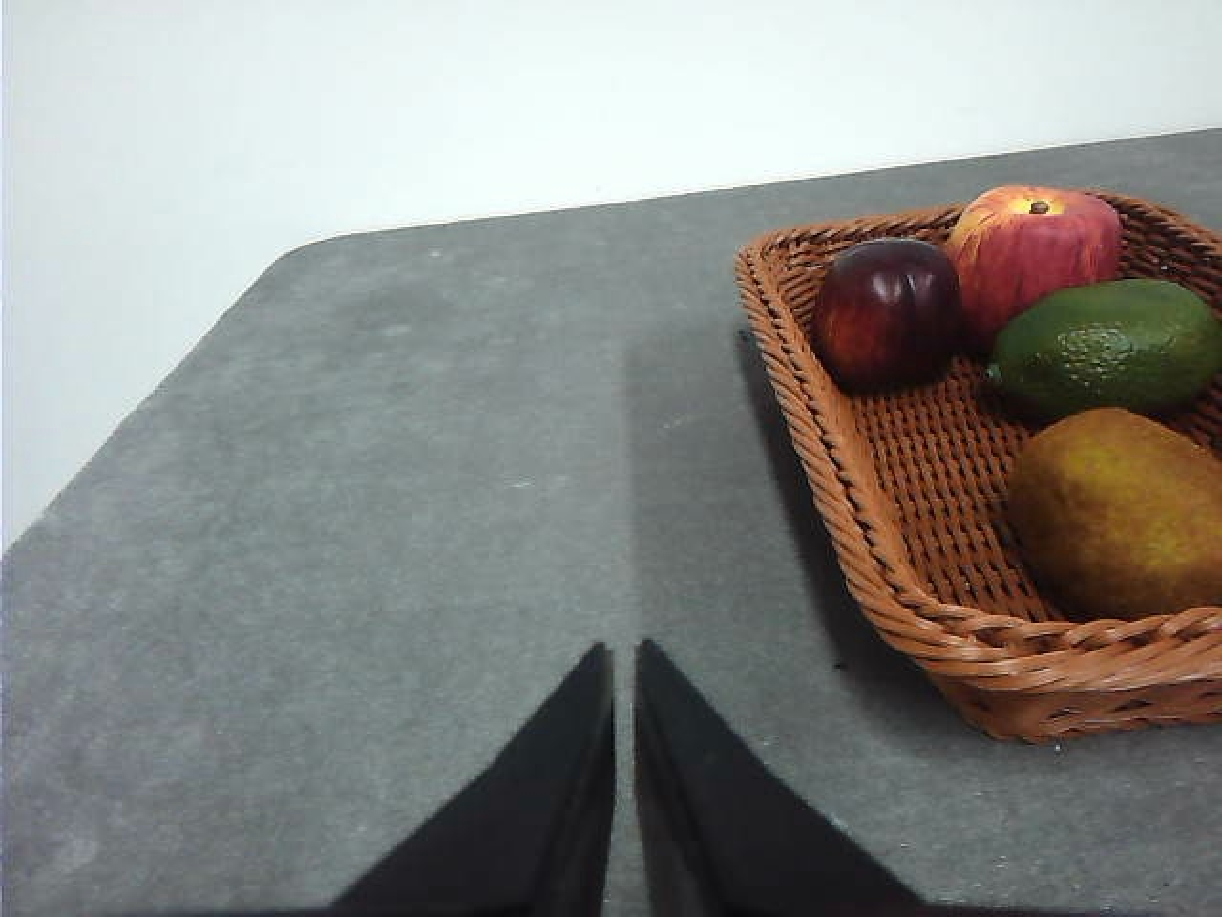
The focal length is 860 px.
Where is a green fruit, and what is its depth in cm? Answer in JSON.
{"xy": [1108, 344], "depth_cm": 31.4}
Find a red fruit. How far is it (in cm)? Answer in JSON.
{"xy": [1032, 251], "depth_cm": 35.3}
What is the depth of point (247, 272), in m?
0.73
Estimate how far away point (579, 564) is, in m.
0.33
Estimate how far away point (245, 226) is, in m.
0.71
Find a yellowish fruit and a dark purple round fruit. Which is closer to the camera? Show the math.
Yellowish fruit: pixel (1117, 512), depth ≈ 24.3 cm
Dark purple round fruit: pixel (888, 312), depth ≈ 35.5 cm
Compare the depths: 24.3 < 35.5
Closer to the camera: yellowish fruit
